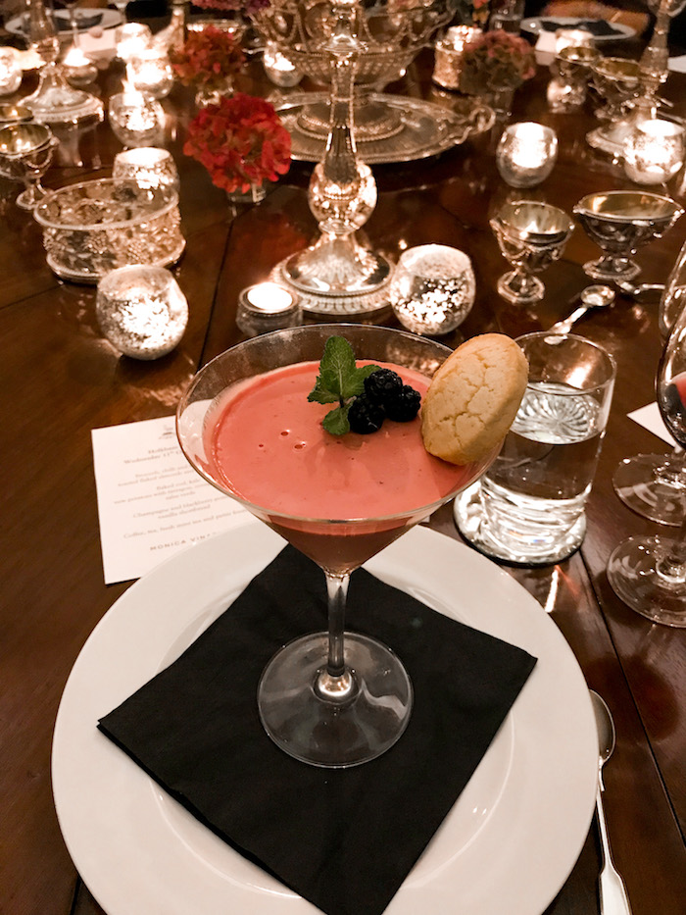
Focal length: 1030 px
How much is the width of the martini glass at pixel 329,665? In centimetres, please.
12.6cm
How much is the width of the glass foot at pixel 340,715? In centimetres, please.
6.8cm
So how long's the water glass at pixel 545,455? In centimetres, please.
11.2cm
Tell me the distance between the martini glass at pixel 329,665 and the water glass at pixel 545,455. In centimetres, please.
14.0cm
I need the length of the martini glass at pixel 329,665. In centimetres, please.
19.2cm
